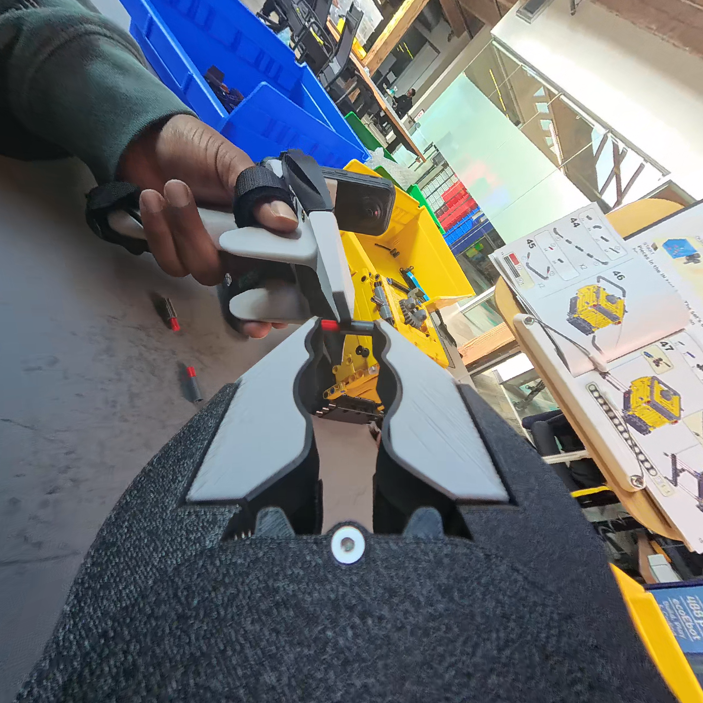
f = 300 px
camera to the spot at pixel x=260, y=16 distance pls 103.6 inches or so.
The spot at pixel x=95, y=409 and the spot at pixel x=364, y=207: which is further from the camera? It would be the spot at pixel x=364, y=207.
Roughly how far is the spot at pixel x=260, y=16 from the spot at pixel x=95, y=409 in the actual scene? Looks like 154.5 inches.
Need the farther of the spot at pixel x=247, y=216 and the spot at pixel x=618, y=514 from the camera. Probably the spot at pixel x=618, y=514.
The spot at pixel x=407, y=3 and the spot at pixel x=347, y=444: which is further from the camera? Farther: the spot at pixel x=407, y=3
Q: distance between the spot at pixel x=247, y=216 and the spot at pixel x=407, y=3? Just about 245.6 inches.
